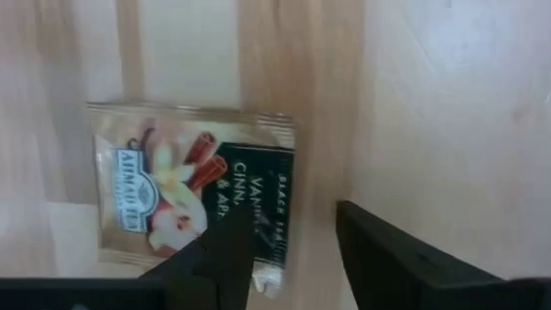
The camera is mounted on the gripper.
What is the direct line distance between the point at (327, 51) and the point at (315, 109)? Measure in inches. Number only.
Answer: 0.7
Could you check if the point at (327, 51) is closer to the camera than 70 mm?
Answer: no
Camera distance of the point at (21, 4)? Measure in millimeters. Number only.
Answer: 112
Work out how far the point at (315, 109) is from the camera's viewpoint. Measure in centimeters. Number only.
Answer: 10.1
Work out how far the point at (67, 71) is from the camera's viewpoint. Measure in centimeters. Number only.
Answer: 11.4
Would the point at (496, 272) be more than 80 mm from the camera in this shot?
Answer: yes
